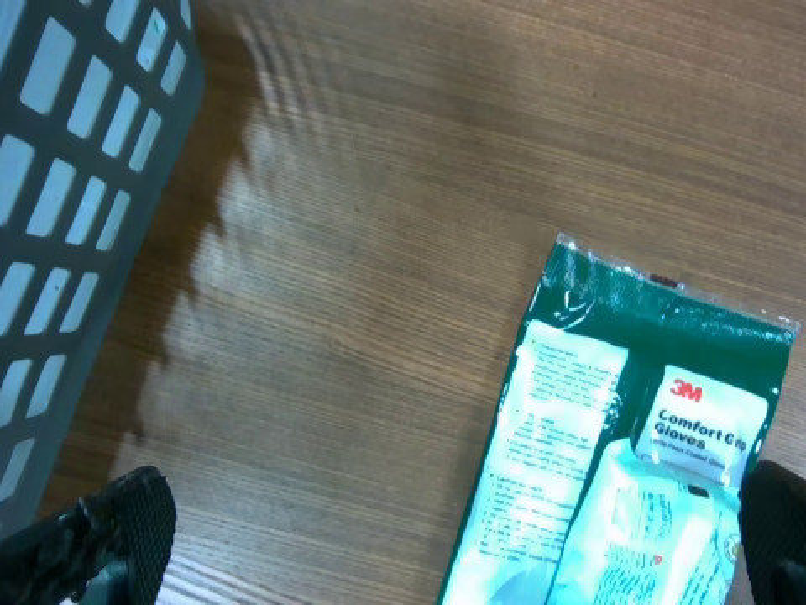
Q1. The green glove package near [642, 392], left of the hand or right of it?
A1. Right

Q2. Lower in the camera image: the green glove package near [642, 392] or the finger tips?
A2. The finger tips

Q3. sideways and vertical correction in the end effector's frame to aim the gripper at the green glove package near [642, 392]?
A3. Right by 9.2 cm; down by 8.7 cm

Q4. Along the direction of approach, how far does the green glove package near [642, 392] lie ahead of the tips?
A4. 15.4 cm

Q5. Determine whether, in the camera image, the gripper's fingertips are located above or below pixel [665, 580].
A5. Above

